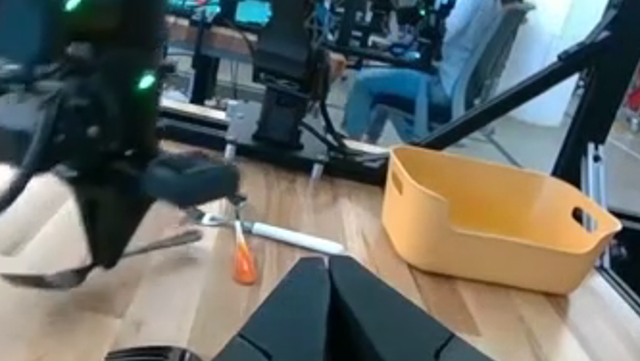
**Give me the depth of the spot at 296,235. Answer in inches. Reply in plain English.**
The z-distance from the camera to the spot at 296,235 is 22.4 in.

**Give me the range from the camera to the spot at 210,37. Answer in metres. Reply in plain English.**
In camera coordinates, the spot at 210,37 has a depth of 1.768 m.

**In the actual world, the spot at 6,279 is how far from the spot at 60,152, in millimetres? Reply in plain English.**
A straight line from the spot at 6,279 to the spot at 60,152 would be 119 mm long.

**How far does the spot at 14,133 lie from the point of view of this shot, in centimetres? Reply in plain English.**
The spot at 14,133 lies at roughly 32.8 cm from the camera.

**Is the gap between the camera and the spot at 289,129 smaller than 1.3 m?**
yes

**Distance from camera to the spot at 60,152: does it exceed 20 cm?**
yes

